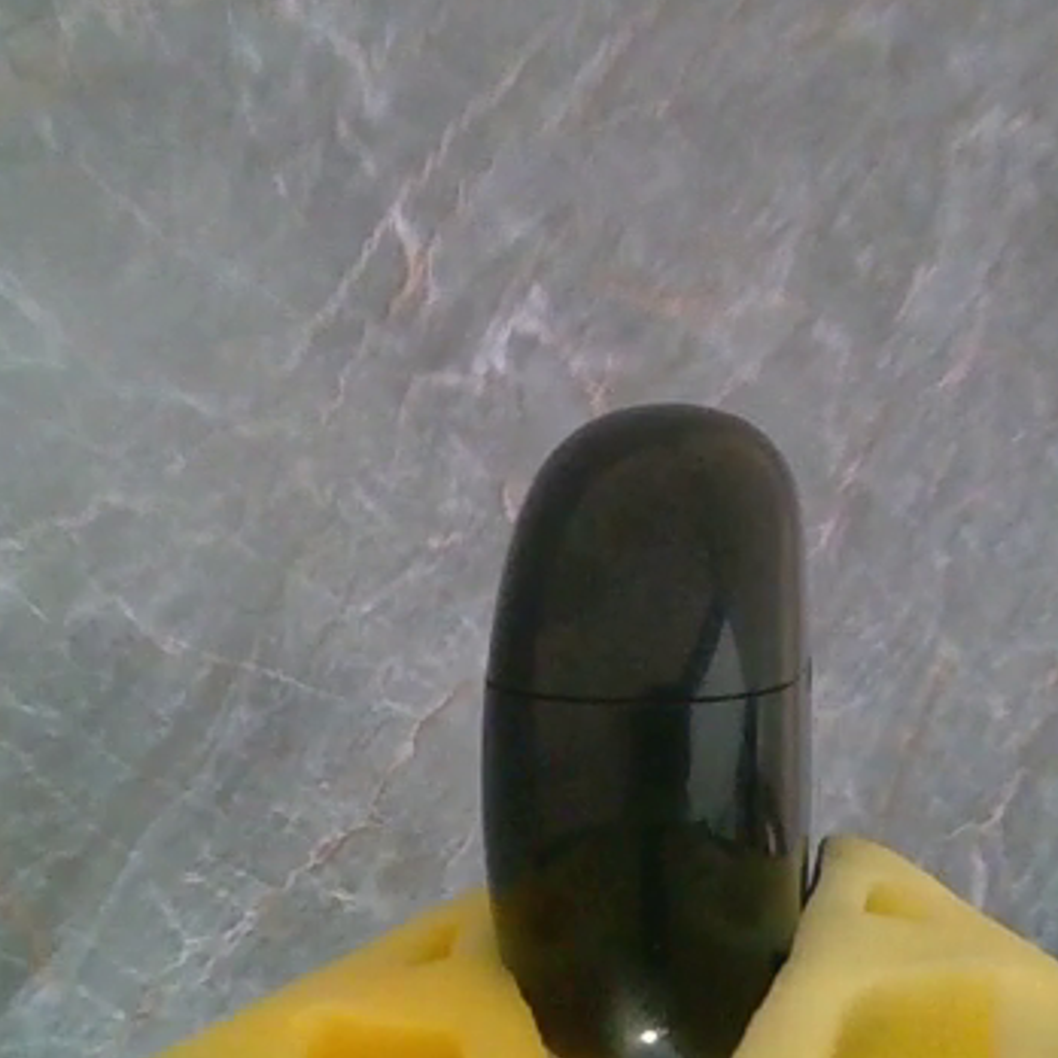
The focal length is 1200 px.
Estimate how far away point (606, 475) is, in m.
0.08
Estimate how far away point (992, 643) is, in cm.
31.2
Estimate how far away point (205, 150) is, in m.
0.21
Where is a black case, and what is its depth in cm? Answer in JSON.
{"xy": [649, 670], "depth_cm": 7.0}
